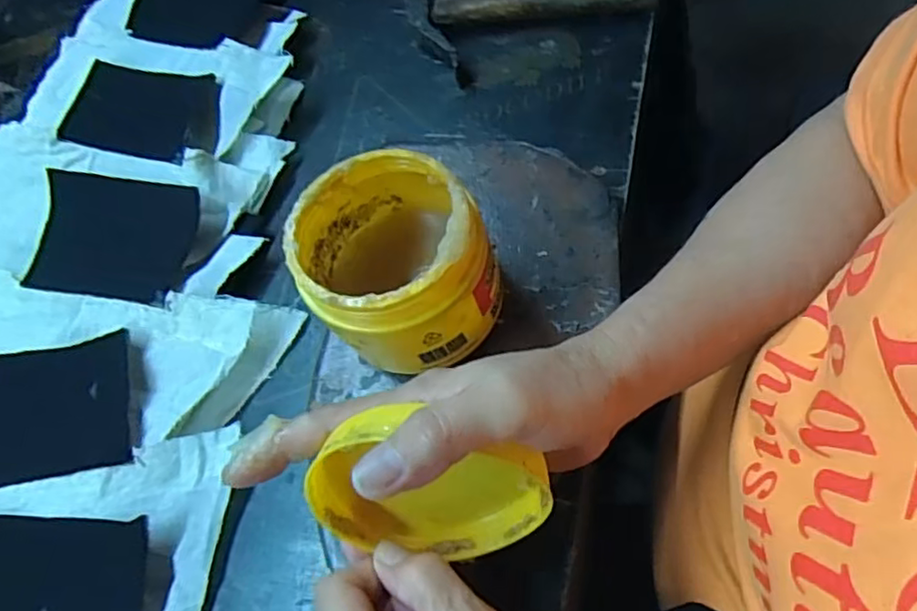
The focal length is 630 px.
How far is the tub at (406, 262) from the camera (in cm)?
33.3
